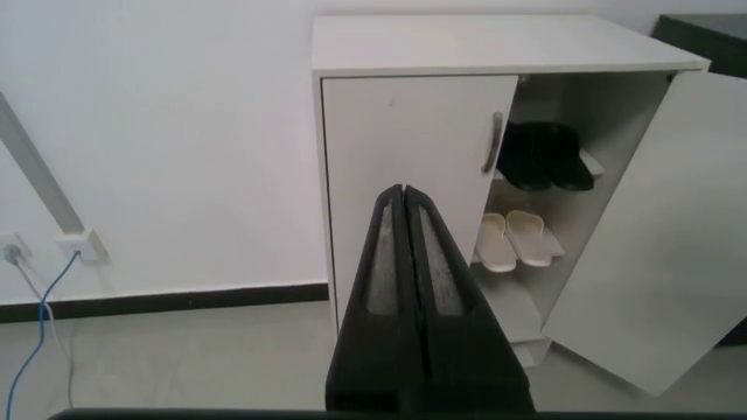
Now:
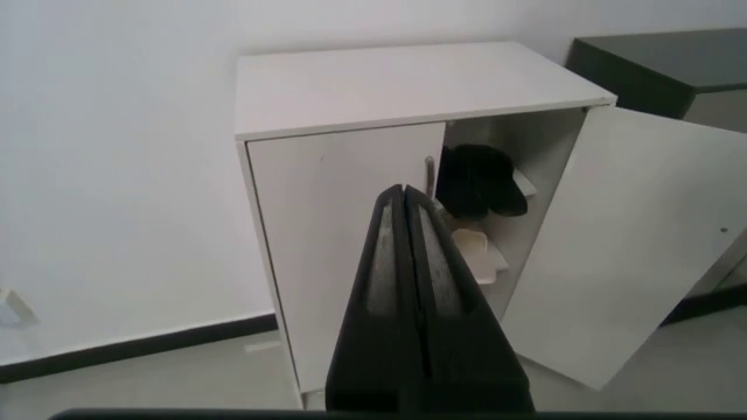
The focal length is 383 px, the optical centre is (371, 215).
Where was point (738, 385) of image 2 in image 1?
out of view
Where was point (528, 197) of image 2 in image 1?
[595, 176]
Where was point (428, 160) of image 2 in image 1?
[496, 116]
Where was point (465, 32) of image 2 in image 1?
out of view
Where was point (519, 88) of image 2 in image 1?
[602, 48]
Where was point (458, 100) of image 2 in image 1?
[533, 55]
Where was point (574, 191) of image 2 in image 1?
[652, 171]
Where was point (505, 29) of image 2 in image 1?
out of view
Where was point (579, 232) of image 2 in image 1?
[652, 218]
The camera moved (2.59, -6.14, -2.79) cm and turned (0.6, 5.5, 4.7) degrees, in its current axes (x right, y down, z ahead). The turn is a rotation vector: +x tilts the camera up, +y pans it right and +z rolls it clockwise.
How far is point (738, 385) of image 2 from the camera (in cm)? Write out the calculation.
Same point in image 1: out of view, so can't triangulate
Depth ≈ 118.7 cm
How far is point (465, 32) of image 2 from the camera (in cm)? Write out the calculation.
Same point in image 1: out of view, so can't triangulate
Depth ≈ 81.2 cm
